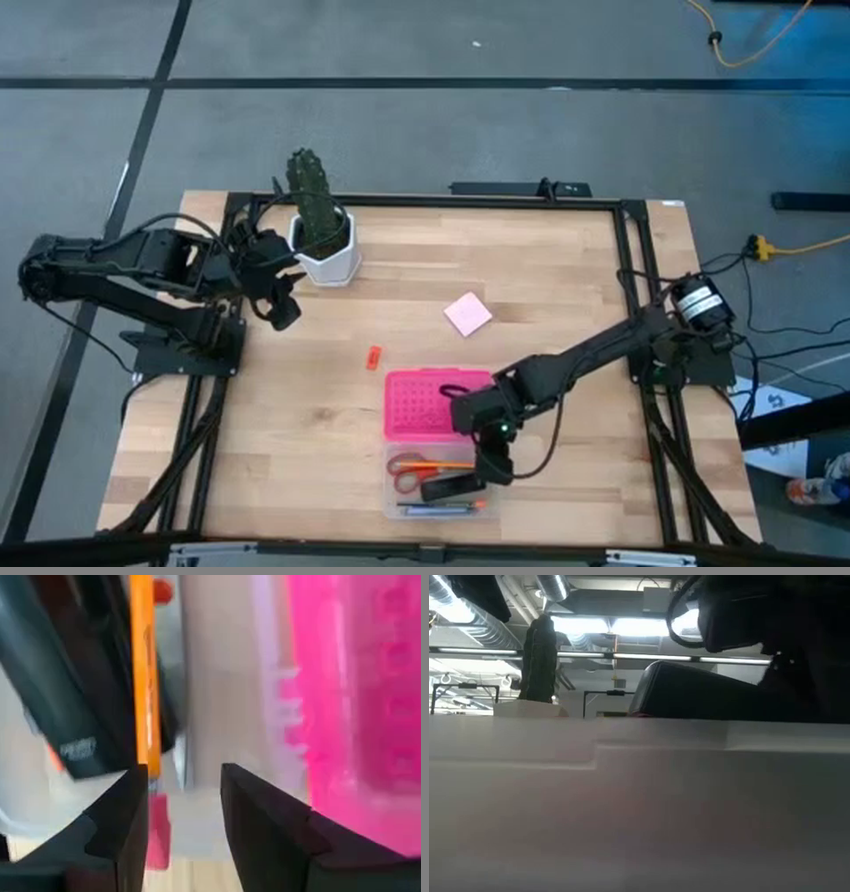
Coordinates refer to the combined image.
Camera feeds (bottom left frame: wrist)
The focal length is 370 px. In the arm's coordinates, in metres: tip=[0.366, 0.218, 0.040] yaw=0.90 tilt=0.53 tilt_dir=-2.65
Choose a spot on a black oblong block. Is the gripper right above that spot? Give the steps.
Black oblong block: at (66, 686)
Where the gripper would land: (235, 753)
Offset right in the image ~ -0.047 m
Offset up in the image ~ 0.027 m
Image right, in the arm's axes = (cos(yaw), sin(yaw)) = (cos(0.90), sin(0.90)) = (0.622, 0.783)
Image up, in the arm's axes = (-sin(yaw), cos(yaw)) = (-0.783, 0.622)
Move = offset right * image right + offset up * image up = -0.047 * (0.622, 0.783) + 0.027 * (-0.783, 0.622) = (-0.050, -0.020) m
Goal = tip + move = (0.366, 0.218) + (-0.050, -0.020) = (0.316, 0.198) m
Length of the move = sqrt((-0.050)**2 + (-0.020)**2) = 0.054 m
Lined up (within 0.02 m)? 0.054 >= 0.02, so no
